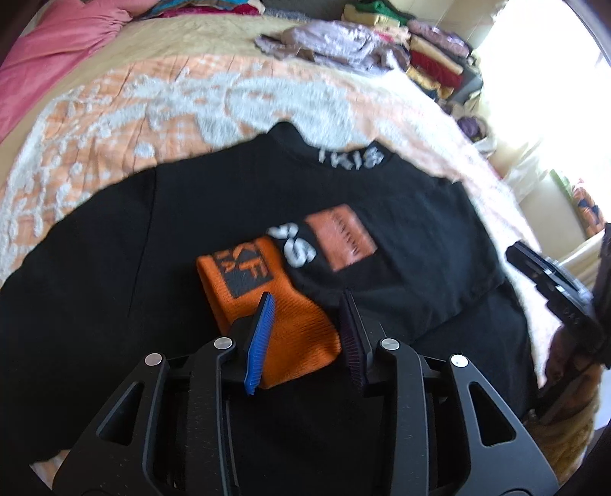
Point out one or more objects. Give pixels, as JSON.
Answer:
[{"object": "orange cuff", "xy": [275, 305]}, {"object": "bed", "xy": [114, 115]}]

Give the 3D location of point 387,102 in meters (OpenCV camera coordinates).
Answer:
(0.182, -0.313, 0.431)

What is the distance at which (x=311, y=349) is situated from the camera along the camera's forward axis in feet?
0.39

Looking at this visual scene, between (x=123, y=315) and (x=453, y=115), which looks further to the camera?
(x=453, y=115)

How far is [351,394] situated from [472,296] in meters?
0.17

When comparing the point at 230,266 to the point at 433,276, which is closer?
the point at 230,266

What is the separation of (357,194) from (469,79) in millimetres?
1933

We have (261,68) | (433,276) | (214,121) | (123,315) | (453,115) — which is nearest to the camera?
(123,315)

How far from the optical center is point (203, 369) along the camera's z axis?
0.195 feet

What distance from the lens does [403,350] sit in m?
0.07

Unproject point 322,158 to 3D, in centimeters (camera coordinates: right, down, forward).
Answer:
(1.7, -8.3, 21.9)

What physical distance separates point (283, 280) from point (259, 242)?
0.03 m

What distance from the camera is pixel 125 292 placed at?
106mm

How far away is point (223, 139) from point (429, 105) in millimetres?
697

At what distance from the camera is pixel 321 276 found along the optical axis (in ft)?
0.52

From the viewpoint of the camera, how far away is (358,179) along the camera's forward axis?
22.1 centimetres

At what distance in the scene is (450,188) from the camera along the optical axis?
268mm

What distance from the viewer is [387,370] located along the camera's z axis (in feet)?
0.21
